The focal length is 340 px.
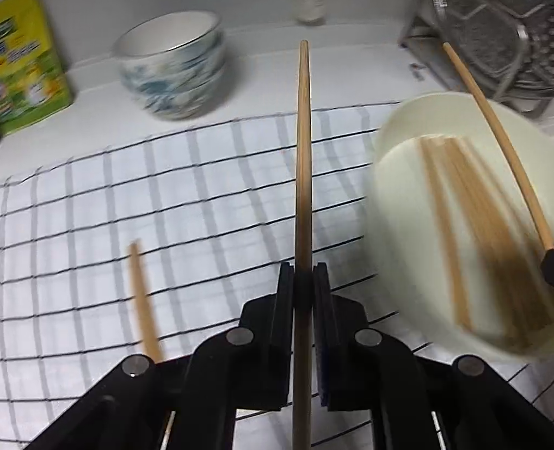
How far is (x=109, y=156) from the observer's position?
314 mm

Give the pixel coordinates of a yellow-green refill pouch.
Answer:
[18, 63]

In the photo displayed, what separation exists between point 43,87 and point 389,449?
1.590ft

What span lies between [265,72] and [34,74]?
0.323 meters

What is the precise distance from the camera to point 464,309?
9.87 inches

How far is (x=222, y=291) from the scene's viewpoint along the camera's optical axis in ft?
0.903

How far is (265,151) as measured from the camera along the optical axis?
1.124 feet

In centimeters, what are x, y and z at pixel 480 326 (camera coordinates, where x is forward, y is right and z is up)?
(24.2, 17.4, -9.4)

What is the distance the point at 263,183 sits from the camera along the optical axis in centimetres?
33.0

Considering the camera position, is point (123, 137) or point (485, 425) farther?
point (123, 137)

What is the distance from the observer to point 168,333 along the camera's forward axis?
0.253m

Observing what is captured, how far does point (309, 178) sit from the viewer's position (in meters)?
0.146

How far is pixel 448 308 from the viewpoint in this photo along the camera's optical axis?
9.88 inches

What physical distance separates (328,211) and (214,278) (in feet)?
0.413

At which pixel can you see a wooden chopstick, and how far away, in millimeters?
(303, 161), 148 millimeters

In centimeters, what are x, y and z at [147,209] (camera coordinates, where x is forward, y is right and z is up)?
(30.5, -12.6, 1.3)

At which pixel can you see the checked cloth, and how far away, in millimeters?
(86, 238), 285 millimeters

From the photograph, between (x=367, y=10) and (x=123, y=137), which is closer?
(x=123, y=137)

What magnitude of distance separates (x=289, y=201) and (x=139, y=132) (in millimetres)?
196

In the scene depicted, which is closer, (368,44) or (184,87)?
(184,87)
